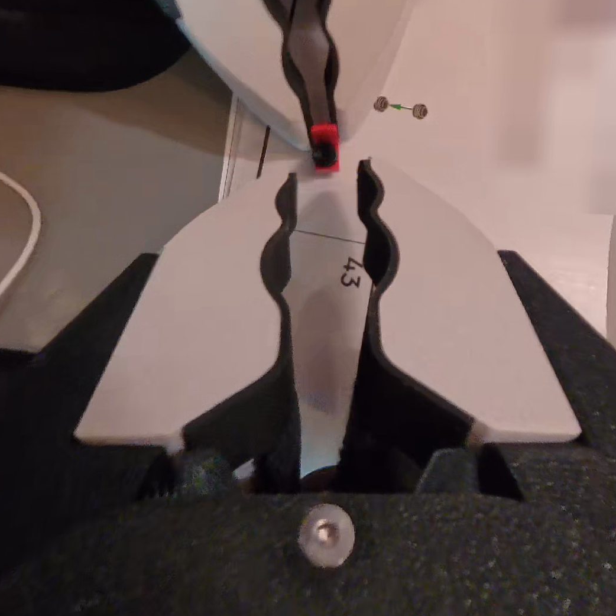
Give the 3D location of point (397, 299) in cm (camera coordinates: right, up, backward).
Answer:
(1.6, 0.2, -8.4)

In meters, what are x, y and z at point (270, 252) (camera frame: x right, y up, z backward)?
(-0.007, 0.012, -0.096)

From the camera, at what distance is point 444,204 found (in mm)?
104

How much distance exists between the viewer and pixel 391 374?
2.90 inches

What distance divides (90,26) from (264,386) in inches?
5.34

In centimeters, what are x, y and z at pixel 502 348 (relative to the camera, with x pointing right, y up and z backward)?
(3.1, -0.6, -7.6)

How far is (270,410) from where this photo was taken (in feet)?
0.252

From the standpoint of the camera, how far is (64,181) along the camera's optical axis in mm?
163

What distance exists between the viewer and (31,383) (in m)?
0.076

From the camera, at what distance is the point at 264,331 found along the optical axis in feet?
0.264

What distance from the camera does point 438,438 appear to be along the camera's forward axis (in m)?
0.071

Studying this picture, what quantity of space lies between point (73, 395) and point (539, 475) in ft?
0.207

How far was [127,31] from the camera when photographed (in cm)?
14.2

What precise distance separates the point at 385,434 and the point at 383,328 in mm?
16

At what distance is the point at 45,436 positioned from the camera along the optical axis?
2.75 inches
